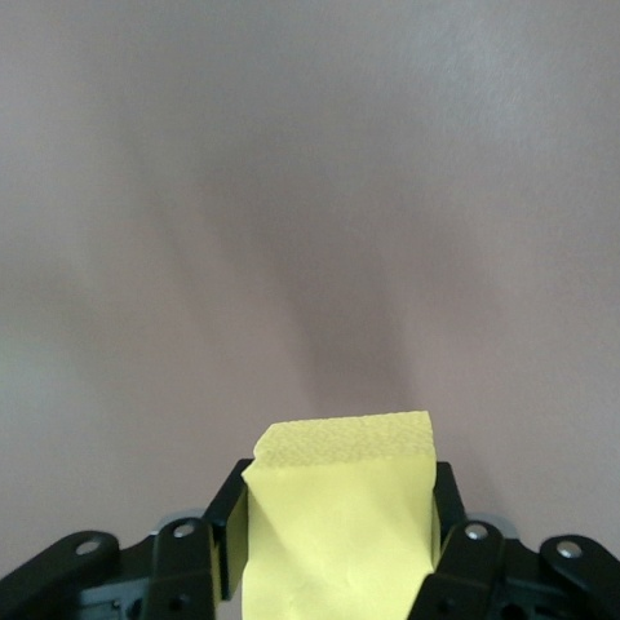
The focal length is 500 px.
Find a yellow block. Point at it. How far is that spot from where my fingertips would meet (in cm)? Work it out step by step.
Where the fingertips would meet: pixel (343, 504), depth: about 16.4 cm
Yellow block: pixel (340, 516), depth: about 12.7 cm
Ahead = object depth - fingertip depth = 12.7 - 16.4 = -3.7 cm
Right of the fingertips: about 0.2 cm
Down from the fingertips: about -1.1 cm
Total distance = sqrt(ahead^2 + right^2 + down^2) = sqrt((-3.7)^2 + 0.2^2 + (-1.1)^2) = 3.9 cm
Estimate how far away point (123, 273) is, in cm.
34.5
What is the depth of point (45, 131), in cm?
36.2
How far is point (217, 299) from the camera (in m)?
0.322
